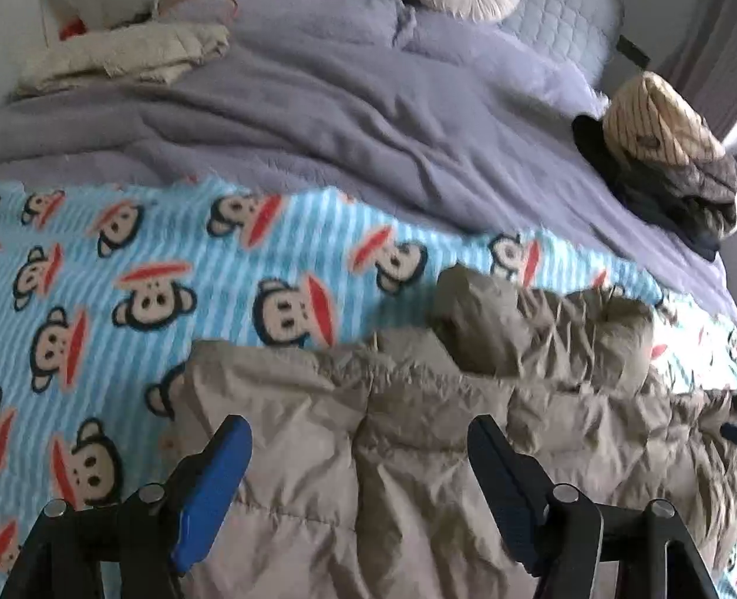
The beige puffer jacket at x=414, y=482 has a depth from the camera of 0.201 m.
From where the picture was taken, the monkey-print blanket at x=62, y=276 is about 0.266 m away.
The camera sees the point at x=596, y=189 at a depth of 0.523 m.
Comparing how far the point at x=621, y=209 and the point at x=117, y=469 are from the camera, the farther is the point at x=621, y=209.
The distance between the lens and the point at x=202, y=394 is 0.203 m.
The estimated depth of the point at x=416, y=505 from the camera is 0.194 m.
